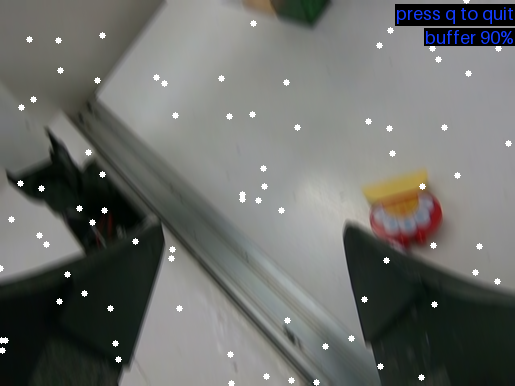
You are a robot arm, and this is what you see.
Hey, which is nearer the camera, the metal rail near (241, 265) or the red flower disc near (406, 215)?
Comparing how far the metal rail near (241, 265) and the red flower disc near (406, 215) are from the camera, the nearer is the red flower disc.
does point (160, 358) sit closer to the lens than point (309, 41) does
yes
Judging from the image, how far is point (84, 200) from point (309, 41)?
The direct distance between point (84, 200) and point (309, 41) works out to 39.7 cm.
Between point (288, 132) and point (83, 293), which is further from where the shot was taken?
Seen from the camera, of point (83, 293) and point (288, 132) the further one is point (288, 132).
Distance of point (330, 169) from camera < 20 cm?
no
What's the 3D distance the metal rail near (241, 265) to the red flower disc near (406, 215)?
A string stretched from the metal rail near (241, 265) to the red flower disc near (406, 215) would measure 20.0 cm.
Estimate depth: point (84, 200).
The range from the camera to point (84, 200) is 45.5 cm.
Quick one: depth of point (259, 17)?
The camera's distance to point (259, 17) comes out to 51.2 cm.
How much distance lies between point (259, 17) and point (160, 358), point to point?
In the real scene, point (259, 17) and point (160, 358) are separated by 52.1 cm, point to point.
